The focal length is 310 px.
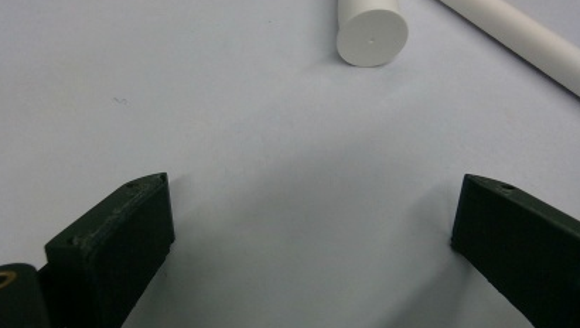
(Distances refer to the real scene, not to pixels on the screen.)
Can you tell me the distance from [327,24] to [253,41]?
35mm

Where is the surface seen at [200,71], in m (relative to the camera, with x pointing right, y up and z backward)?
(-0.038, 0.039, -0.129)

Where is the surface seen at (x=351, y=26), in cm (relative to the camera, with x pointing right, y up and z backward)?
(2.3, 5.1, -11.4)

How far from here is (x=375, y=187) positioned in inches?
4.15

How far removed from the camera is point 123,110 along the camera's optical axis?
0.120 m

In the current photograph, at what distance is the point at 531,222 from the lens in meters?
0.062

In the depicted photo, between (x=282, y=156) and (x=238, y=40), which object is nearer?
(x=282, y=156)

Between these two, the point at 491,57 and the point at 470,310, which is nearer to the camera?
the point at 470,310

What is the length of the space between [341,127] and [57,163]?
10.6 cm

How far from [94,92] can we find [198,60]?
45 mm

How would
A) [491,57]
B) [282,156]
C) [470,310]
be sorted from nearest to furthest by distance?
[470,310] < [282,156] < [491,57]

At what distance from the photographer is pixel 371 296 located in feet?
0.294

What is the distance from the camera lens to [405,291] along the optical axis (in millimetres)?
90

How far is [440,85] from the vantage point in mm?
126

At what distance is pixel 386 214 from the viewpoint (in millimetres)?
101

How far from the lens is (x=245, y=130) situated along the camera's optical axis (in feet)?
0.380

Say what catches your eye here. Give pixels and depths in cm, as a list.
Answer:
- rod [524,43]: 12.7 cm
